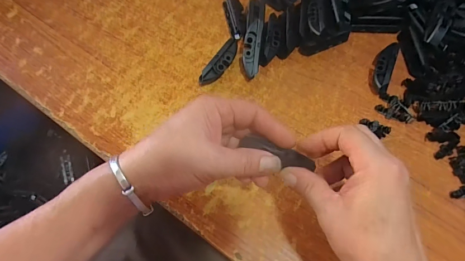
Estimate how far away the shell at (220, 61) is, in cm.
38.9
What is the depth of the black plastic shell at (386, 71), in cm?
39.3
